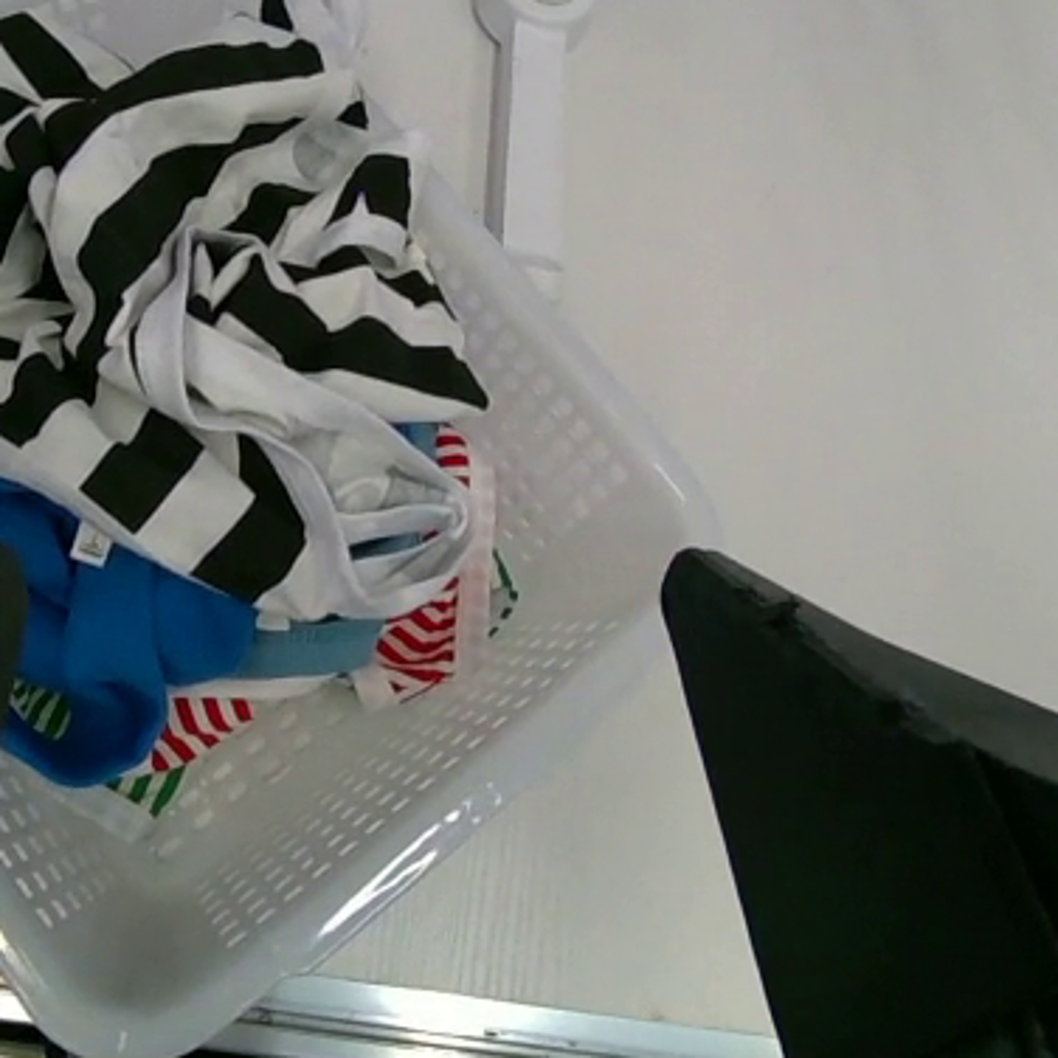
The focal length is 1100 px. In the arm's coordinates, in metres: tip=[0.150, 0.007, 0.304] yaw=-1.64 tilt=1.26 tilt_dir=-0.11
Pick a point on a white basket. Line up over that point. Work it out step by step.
White basket: pixel (130, 949)
Spot straight below the gripper: (255, 763)
Gap right in the picture ~ -0.037 m
Gap up in the picture ~ -0.060 m
Picture right, in the arm's axes = (cos(yaw), sin(yaw)) = (cos(-1.64), sin(-1.64)) = (-0.069, -0.998)
Picture up, in the arm's axes = (-sin(yaw), cos(yaw)) = (0.998, -0.069)
Move = gap right * picture right + gap up * picture up = -0.037 * (-0.069, -0.998) + (-0.060) * (0.998, -0.069) = (-0.057, 0.041) m
New position = tip + move = (0.150, 0.007) + (-0.057, 0.041) = (0.093, 0.048) m
Length of the move = sqrt((-0.057)**2 + 0.041**2) = 0.070 m
Lined up already (within 0.02 m)? 0.070 >= 0.02, so no
